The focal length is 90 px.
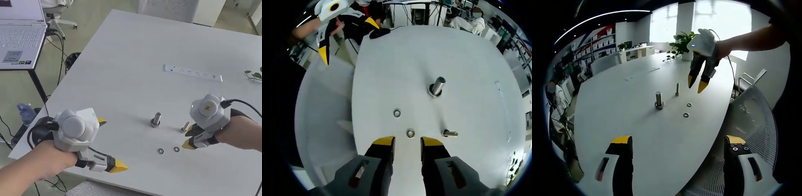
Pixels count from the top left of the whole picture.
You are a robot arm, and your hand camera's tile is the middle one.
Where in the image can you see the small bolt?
(449, 133)

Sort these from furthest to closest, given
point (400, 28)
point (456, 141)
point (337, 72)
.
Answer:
point (400, 28)
point (337, 72)
point (456, 141)

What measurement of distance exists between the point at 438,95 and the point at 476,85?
0.17m

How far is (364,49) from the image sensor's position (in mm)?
303

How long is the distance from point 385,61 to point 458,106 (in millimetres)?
261

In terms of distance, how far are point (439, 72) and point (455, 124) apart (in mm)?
158

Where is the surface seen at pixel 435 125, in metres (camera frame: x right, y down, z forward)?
(0.076, 0.061, 0.190)

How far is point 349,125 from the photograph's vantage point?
0.673 ft

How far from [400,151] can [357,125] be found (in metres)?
0.13

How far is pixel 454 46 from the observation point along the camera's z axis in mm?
284

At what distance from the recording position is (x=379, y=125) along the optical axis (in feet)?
0.65

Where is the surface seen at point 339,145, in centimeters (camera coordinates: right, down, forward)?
(-19.5, 13.8, 18.2)

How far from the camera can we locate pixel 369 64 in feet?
0.88

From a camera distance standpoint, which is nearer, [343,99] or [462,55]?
[343,99]

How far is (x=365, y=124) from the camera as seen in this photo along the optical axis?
0.660 feet

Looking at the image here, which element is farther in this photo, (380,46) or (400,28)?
(400,28)

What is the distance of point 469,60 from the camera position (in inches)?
10.02

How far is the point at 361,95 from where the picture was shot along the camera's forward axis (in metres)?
0.23
